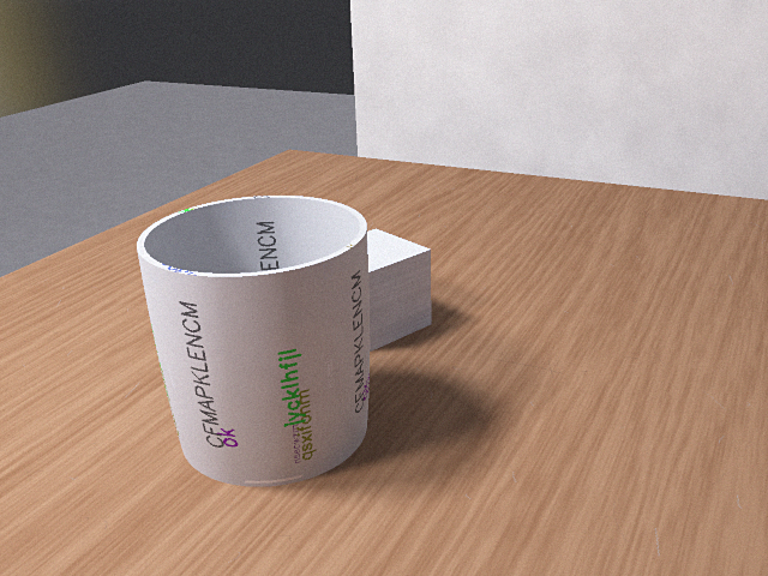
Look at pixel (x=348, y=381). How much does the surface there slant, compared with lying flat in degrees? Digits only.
87
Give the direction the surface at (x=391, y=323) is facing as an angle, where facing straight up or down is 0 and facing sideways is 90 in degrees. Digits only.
90
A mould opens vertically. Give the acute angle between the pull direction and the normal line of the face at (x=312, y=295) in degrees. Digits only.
90
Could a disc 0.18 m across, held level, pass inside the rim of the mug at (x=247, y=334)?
No
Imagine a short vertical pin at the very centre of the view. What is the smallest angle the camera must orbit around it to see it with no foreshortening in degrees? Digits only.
25
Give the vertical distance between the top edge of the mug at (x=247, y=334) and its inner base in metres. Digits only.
0.10
